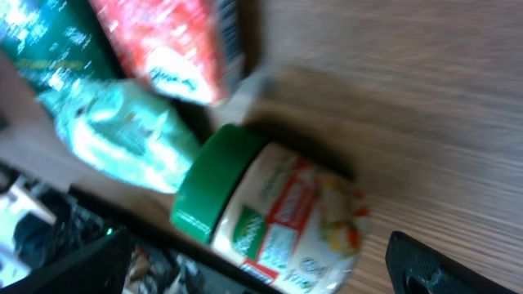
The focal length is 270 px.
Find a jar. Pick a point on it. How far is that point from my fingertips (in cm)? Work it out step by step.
Where the fingertips would meet: pixel (258, 243), depth: about 9.5 cm
Jar: pixel (276, 212), depth: about 11.4 cm
Forward = object depth - fingertip depth = 11.4 - 9.5 = 1.9 cm
Right of the fingertips: about 0.8 cm
Down from the fingertips: about -0.6 cm
Total distance = sqrt(forward^2 + right^2 + down^2) = sqrt(1.9^2 + 0.8^2 + (-0.6)^2) = 2.1 cm
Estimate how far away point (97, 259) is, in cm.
7.6
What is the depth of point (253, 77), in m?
0.137
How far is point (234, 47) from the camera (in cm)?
11.8
